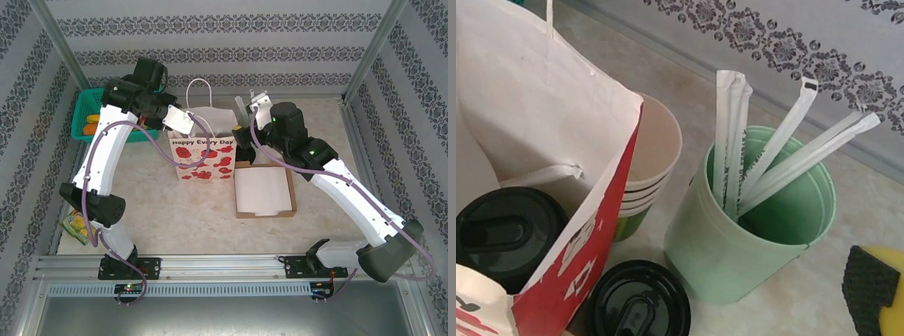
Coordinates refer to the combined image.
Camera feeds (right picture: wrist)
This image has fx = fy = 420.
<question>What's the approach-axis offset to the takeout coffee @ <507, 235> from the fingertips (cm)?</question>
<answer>about 15.7 cm</answer>
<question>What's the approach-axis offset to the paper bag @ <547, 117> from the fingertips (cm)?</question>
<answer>about 18.9 cm</answer>
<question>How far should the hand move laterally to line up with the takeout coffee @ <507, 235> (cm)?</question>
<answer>9.5 cm left</answer>
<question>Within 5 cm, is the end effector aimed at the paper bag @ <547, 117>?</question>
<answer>no</answer>
